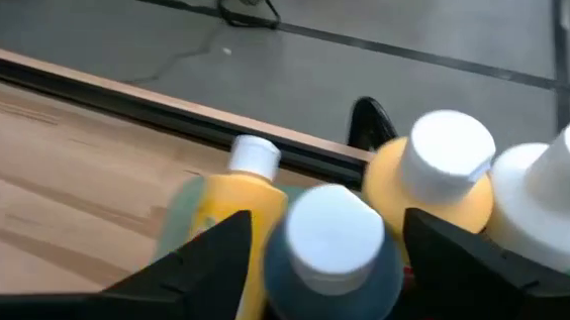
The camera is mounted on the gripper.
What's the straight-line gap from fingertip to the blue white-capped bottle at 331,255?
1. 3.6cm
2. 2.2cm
2.

